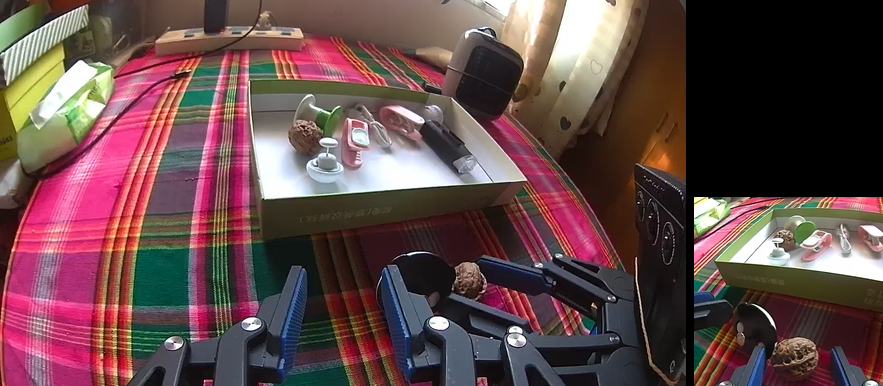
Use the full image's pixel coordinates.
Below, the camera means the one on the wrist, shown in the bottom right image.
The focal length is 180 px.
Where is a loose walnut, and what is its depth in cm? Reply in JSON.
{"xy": [794, 362], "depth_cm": 10.7}
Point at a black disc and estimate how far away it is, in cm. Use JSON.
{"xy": [755, 327], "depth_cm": 12.9}
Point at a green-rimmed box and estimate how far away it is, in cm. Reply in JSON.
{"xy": [841, 288], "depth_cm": 14.0}
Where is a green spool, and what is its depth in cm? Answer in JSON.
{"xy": [801, 227], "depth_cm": 20.6}
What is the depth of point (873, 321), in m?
0.14
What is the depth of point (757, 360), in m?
0.10
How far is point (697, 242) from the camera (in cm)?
31.8
